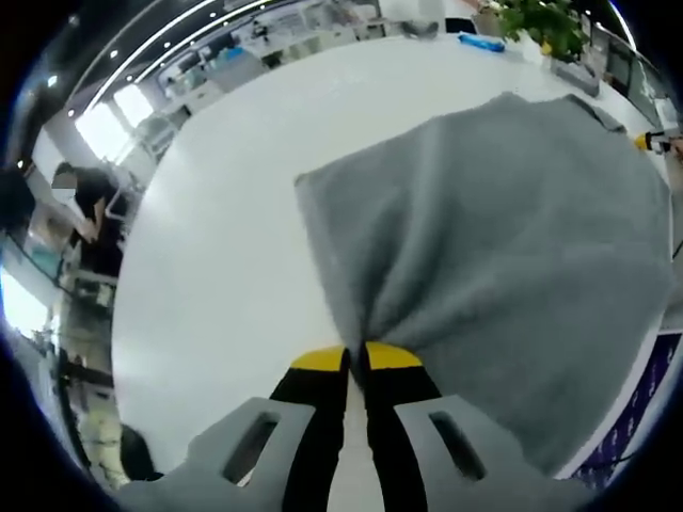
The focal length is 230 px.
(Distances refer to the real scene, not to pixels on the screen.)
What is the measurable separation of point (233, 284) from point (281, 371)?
9.1cm

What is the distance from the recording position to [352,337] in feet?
0.417

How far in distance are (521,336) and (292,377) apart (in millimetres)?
130

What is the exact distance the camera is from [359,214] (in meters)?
0.174

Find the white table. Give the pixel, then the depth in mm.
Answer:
[215, 267], 198 mm

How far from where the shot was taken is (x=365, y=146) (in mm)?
234

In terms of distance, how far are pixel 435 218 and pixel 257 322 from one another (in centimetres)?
15.2

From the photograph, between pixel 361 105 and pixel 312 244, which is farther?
pixel 361 105

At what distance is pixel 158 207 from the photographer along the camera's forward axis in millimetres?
333

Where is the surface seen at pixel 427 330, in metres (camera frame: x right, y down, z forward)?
(0.045, 0.048, 0.121)

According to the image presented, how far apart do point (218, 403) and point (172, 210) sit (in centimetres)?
32.5

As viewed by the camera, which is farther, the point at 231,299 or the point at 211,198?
the point at 211,198

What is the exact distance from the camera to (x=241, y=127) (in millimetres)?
390

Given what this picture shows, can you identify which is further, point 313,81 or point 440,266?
point 313,81

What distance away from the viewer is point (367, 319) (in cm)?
13.1

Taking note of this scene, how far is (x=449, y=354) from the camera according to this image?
0.111 m

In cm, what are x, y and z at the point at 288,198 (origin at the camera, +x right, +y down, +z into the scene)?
(-6.2, -4.9, 21.8)

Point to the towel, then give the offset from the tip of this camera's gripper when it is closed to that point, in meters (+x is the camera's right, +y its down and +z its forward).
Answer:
(503,245), offset (0.108, -0.052, 0.006)

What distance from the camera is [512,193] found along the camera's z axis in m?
0.143
